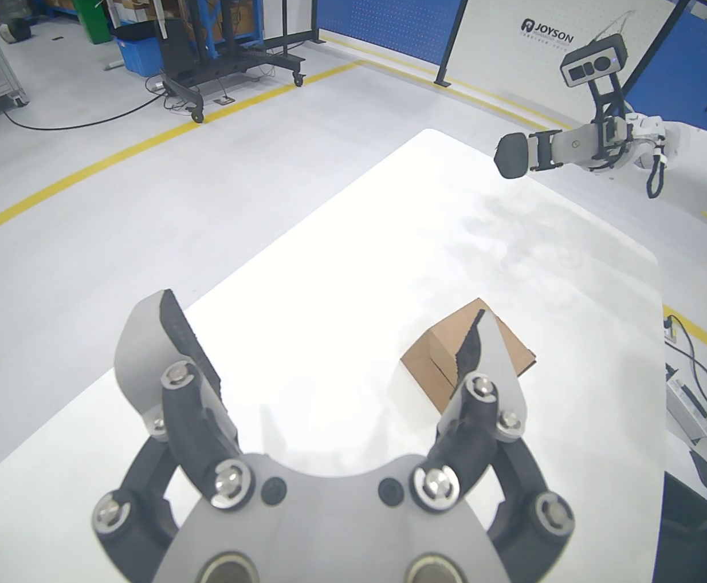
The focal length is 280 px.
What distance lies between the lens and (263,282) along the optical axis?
355mm

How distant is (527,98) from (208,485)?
3.33 metres

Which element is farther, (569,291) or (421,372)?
(569,291)

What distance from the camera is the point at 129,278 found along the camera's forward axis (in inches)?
39.24

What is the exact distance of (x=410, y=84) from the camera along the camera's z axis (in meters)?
2.63

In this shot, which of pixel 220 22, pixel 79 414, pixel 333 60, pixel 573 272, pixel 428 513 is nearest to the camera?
pixel 428 513

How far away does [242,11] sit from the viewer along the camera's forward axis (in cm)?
216.7

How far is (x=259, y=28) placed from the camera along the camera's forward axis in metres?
2.36

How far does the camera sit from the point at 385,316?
14.23 inches

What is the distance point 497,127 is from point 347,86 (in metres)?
1.33

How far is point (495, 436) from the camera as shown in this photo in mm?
74

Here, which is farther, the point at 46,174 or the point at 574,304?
the point at 46,174

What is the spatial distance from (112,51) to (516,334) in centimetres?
398.0

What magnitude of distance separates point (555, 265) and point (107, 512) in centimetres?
60.6

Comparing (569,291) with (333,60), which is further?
(333,60)

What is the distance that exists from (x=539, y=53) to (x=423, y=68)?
1027mm

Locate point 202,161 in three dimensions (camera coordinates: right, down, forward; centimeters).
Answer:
(-84.5, -72.9, 147.5)

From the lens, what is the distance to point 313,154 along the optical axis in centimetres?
166.3

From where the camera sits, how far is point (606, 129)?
1.045 ft

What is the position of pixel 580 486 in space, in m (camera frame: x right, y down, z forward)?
(0.251, 0.214, 0.288)

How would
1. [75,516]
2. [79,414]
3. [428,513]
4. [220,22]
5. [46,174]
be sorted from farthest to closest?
[220,22], [46,174], [79,414], [75,516], [428,513]

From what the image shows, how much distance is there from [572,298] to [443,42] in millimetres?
3089

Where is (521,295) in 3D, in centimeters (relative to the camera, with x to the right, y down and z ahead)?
(25.8, 0.7, 43.1)
